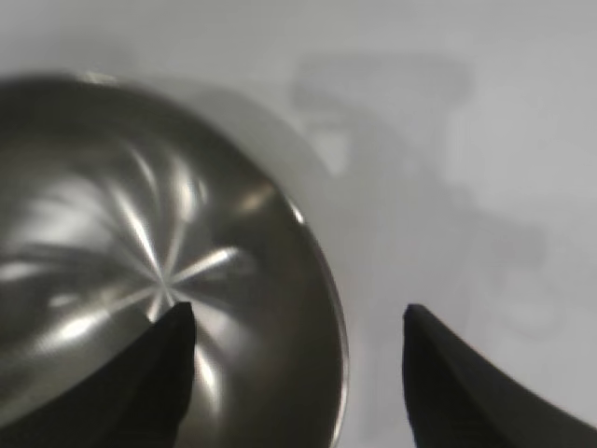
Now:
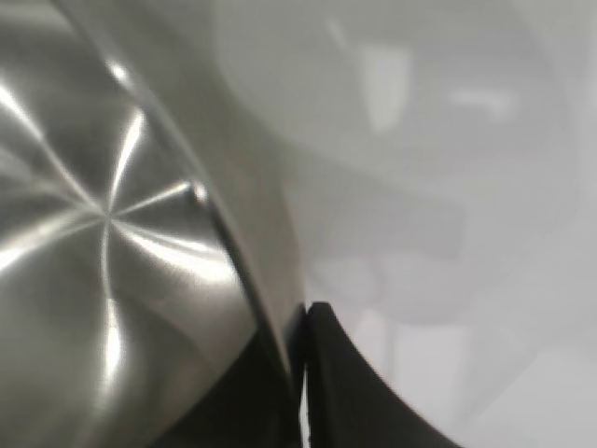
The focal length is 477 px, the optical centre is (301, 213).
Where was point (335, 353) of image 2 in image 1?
on the gripper
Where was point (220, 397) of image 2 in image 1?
on the gripper
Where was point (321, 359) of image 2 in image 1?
on the gripper
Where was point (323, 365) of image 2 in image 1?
on the gripper
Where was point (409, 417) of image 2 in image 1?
on the gripper
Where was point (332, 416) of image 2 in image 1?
on the gripper
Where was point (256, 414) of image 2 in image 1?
on the gripper
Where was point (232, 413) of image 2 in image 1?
on the gripper
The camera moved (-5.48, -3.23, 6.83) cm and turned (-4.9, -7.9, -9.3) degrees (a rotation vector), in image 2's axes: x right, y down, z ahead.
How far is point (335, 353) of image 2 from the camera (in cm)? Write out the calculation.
Same point in image 1: it moves with the camera, so can't triangulate
Depth ≈ 9.5 cm
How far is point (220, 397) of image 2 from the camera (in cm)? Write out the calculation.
Same point in image 1: it moves with the camera, so can't triangulate
Depth ≈ 7.9 cm
